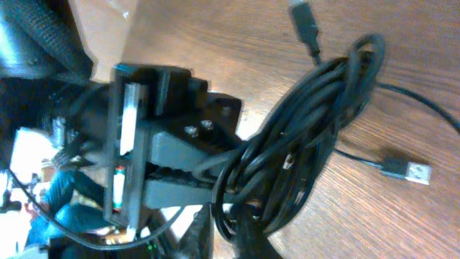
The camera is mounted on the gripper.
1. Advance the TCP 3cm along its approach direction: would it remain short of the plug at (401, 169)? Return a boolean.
true
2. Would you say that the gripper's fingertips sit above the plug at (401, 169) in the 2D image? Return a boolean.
False.
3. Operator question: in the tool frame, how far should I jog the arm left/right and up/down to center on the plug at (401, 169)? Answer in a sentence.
To line the gripper up with the plug at (401, 169) in its own frame, it should move 13.1cm to the right and 3.0cm down.
